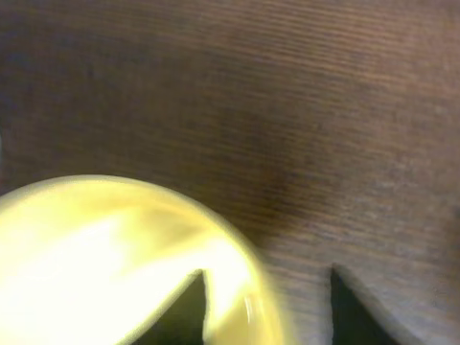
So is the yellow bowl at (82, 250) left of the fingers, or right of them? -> left
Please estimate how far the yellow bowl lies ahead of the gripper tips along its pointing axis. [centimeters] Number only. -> 2.9
